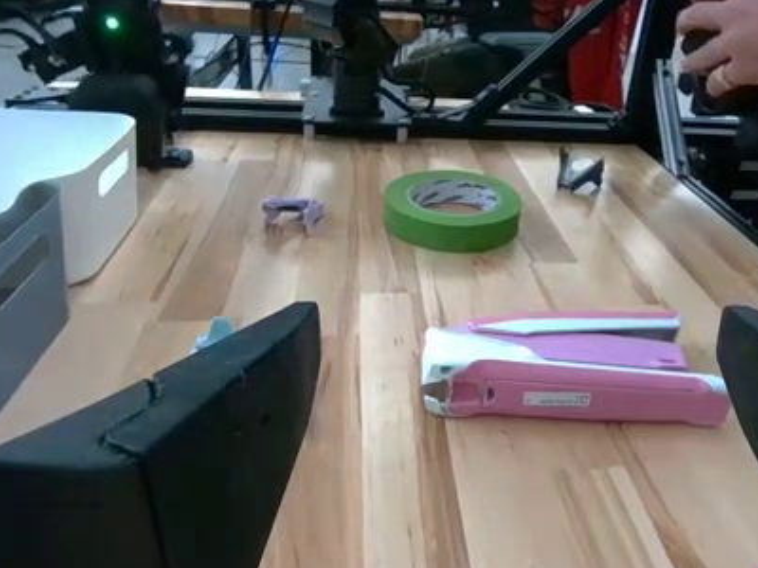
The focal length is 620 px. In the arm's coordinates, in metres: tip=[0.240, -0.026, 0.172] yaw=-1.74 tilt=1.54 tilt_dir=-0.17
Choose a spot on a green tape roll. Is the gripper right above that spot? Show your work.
Green tape roll: pixel (478, 230)
Spot straight below the gripper: below the picture
Offset right in the picture ≈ 0.001 m
Offset up in the picture ≈ 0.378 m
Picture right, in the arm's axes = (cos(yaw), sin(yaw)) = (cos(-1.74), sin(-1.74)) = (-0.168, -0.986)
Picture up, in the arm's axes = (-sin(yaw), cos(yaw)) = (0.986, -0.168)
Move = offset right × picture right + offset up × picture up = 0.001 × (-0.168, -0.986) + 0.378 × (0.986, -0.168) = (0.373, -0.064) m
Goal = tip + move = (0.240, -0.026) + (0.373, -0.064) = (0.613, -0.090) m
Length of the move = √(0.373² + (-0.064)²) = 0.378 m
Lined up (within 0.02 m)? 0.378 ≥ 0.02, so no
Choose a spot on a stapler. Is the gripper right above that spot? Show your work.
Stapler: pixel (567, 366)
Spot straight below the gripper: below the picture
Offset right in the picture ≈ 0.049 m
Offset up in the picture ≈ 0.189 m
Picture right, in the arm's axes = (cos(yaw), sin(yaw)) = (cos(-1.74), sin(-1.74)) = (-0.168, -0.986)
Picture up, in the arm's axes = (-sin(yaw), cos(yaw)) = (0.986, -0.168)
Move = offset right × picture right + offset up × picture up = 0.049 × (-0.168, -0.986) + 0.189 × (0.986, -0.168) = (0.178, -0.080) m
Goal = tip + move = (0.240, -0.026) + (0.178, -0.080) = (0.418, -0.106) m
Length of the move = √(0.178² + (-0.080)²) = 0.195 m
Lined up (within 0.02 m)? 0.195 ≥ 0.02, so no
